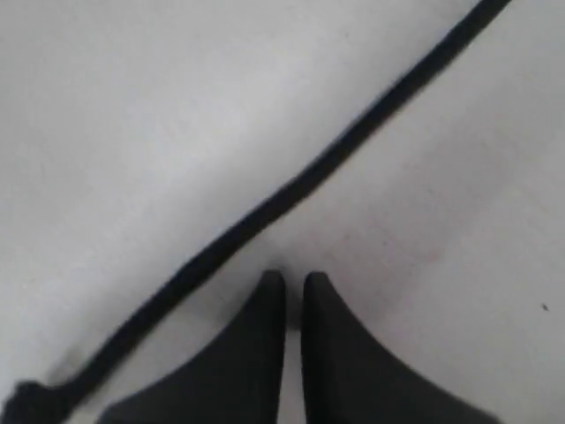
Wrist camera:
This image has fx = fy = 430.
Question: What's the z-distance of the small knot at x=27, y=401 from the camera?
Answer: It's 11.8 cm away.

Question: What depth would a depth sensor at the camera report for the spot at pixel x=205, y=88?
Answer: Around 12.6 cm.

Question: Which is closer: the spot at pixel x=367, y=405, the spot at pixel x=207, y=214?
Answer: The spot at pixel x=367, y=405 is closest.

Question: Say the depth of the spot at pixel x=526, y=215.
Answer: It's about 13.0 cm away.

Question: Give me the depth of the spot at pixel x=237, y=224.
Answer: Looks like 12.5 cm.

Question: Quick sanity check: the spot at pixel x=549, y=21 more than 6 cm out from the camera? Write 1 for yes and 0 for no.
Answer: 1

